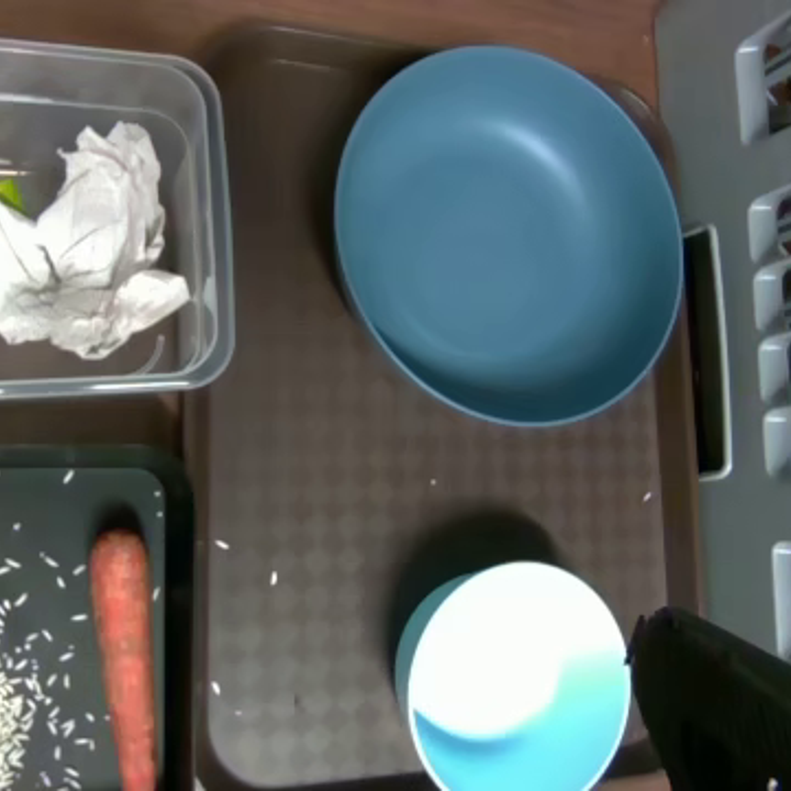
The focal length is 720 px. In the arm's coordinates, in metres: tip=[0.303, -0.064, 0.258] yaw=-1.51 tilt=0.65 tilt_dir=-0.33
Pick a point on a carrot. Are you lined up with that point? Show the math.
Carrot: pixel (115, 556)
Where the gripper would land if lowered straight down: (143, 538)
Gap right in the picture ≈ -0.014 m
Gap up in the picture ≈ -0.006 m
Picture right, in the arm's axes = (cos(yaw), sin(yaw)) = (cos(-1.51), sin(-1.51)) = (0.061, -0.998)
Picture up, in the arm's axes = (-sin(yaw), cos(yaw)) = (0.998, 0.061)
Move = gap right × picture right + gap up × picture up = -0.014 × (0.061, -0.998) + (-0.006) × (0.998, 0.061) = (-0.007, 0.014) m
Goal = tip + move = (0.303, -0.064) + (-0.007, 0.014) = (0.296, -0.050) m
Length of the move = √((-0.007)² + 0.014²) = 0.016 m
Lined up (within 0.02 m)? 0.016 < 0.02, so yes
